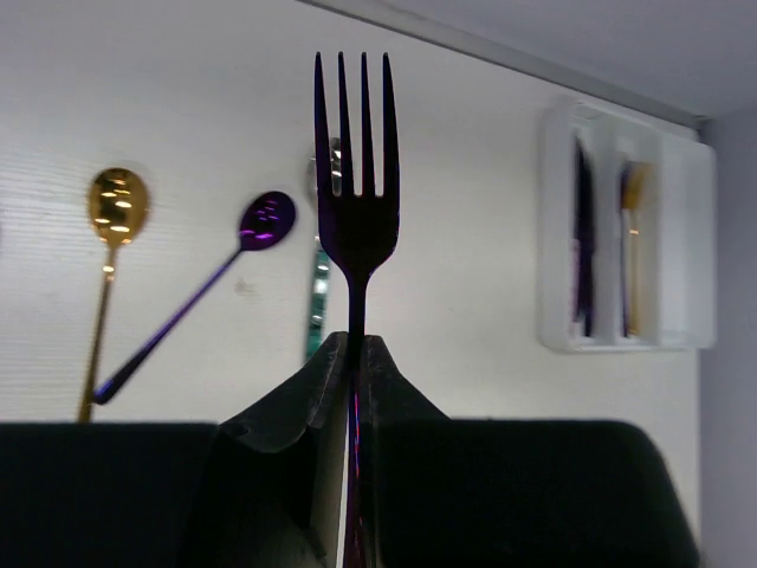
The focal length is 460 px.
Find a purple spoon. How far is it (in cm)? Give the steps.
Location: (266, 221)
Opposite edges: (95, 393), (290, 197)
Apparent size = sqrt((290 - 95)**2 + (393 - 197)**2) = 276 px
Actual size ~ 20.4 cm
Depth = focal length * actual size / apparent size = 460 * 20.4 / 276 = 34.0 cm
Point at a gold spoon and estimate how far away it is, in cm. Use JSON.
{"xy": [120, 200], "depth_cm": 32.0}
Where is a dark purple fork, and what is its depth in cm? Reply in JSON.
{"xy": [358, 225], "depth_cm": 13.1}
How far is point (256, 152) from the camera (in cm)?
38.3
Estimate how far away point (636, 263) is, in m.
0.574
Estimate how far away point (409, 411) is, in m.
0.083
